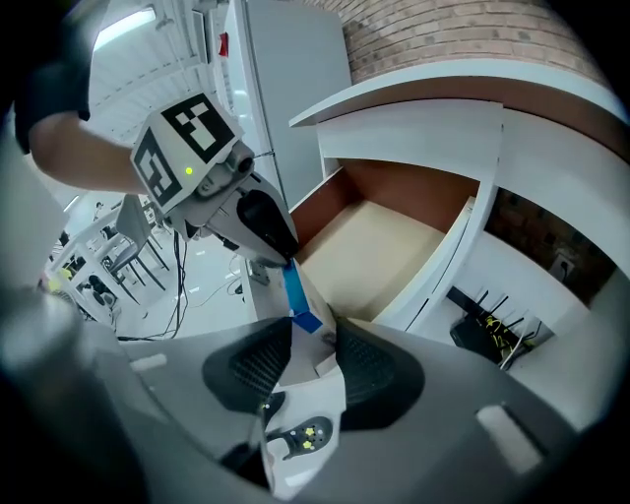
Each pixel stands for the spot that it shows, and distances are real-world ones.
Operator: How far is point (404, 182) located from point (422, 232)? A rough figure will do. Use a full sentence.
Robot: As the crow flies, point (404, 182) to point (422, 232) is 10 centimeters.
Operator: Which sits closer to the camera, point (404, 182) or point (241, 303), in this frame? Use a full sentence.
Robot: Of point (404, 182) and point (241, 303), the lower depth value goes to point (404, 182).
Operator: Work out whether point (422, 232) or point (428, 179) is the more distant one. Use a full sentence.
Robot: Checking point (422, 232) against point (428, 179), the farther from the camera turns out to be point (422, 232).
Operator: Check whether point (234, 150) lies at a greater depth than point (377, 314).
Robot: No.
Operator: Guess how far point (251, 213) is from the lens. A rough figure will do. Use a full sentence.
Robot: Seen from the camera, point (251, 213) lies at a depth of 19 centimeters.
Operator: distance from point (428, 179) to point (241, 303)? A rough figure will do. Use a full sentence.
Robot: The segment joining point (428, 179) and point (241, 303) has a length of 98 centimeters.
